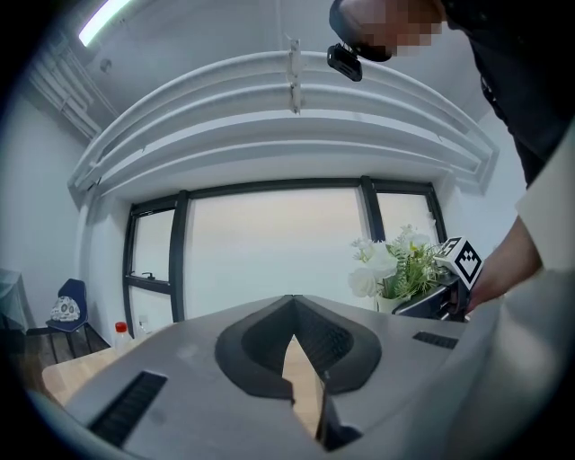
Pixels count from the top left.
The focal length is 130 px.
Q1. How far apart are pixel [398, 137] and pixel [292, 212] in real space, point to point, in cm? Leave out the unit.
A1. 111.3

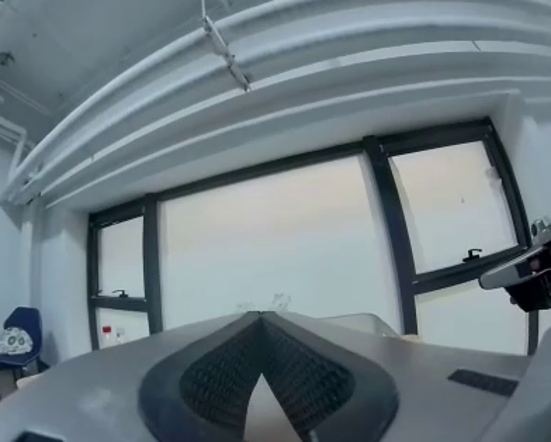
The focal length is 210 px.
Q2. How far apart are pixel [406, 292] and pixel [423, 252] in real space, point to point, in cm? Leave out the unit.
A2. 24.6

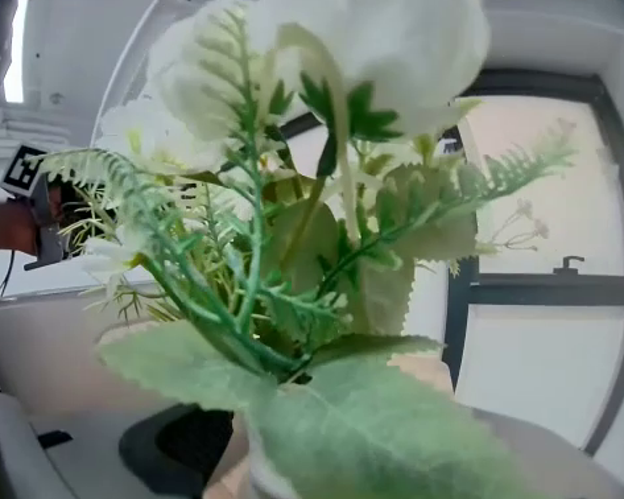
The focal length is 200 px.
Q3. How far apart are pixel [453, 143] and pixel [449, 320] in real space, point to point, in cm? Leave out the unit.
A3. 62.8

